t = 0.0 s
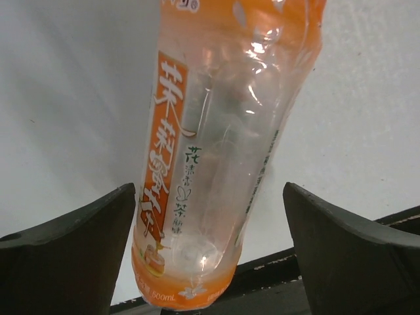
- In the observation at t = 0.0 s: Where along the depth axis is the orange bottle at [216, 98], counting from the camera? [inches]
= 3.4
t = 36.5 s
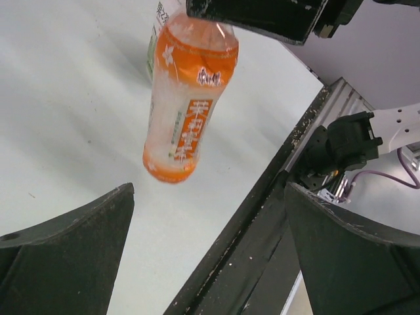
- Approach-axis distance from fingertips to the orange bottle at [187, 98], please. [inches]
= 3.3
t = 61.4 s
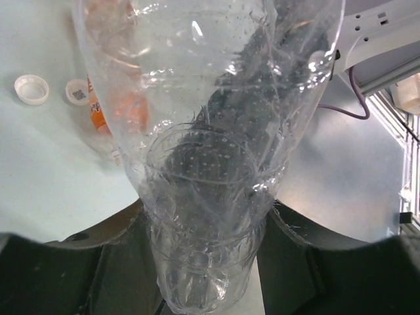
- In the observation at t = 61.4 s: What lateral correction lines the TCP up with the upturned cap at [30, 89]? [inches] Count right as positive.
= -8.0
